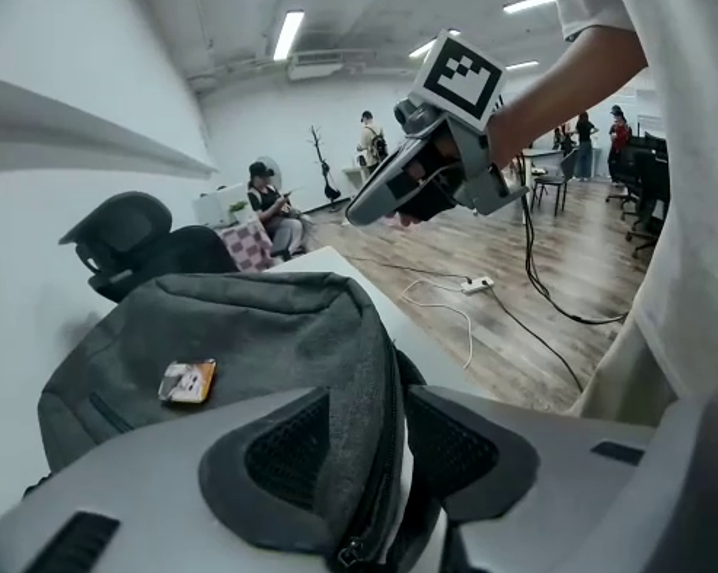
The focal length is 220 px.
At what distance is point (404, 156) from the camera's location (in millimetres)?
162

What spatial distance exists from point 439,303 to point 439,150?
1.323 metres

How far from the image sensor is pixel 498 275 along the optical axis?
56.99 inches

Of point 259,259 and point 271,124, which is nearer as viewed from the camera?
point 259,259

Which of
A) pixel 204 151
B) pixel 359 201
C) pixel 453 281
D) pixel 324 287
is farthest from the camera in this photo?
pixel 204 151

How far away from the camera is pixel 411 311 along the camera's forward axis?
54.45 inches

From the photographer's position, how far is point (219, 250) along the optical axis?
51.4 cm

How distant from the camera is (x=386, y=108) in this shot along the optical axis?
4.050m

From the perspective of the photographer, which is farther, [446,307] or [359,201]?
[446,307]

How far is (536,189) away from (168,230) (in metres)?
3.768

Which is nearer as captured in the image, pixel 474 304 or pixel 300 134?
pixel 474 304

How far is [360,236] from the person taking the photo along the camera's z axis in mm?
2725

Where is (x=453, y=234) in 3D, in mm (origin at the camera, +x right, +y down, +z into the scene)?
(1006, -551, 2177)

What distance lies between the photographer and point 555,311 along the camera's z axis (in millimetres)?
1035

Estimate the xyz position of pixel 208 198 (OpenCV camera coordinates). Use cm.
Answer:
(-110.4, -63.5, 137.6)

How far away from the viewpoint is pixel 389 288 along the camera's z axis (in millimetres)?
1655

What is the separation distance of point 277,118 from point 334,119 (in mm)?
1121

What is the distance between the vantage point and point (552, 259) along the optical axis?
1.414 meters

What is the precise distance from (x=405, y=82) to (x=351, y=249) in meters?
4.781

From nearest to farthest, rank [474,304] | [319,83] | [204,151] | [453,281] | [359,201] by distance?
[359,201] < [474,304] < [453,281] < [204,151] < [319,83]

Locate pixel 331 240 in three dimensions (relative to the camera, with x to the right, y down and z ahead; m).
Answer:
(-0.363, -0.598, 2.815)

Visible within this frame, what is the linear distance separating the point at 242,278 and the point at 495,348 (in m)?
1.164

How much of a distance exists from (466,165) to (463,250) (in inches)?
75.96
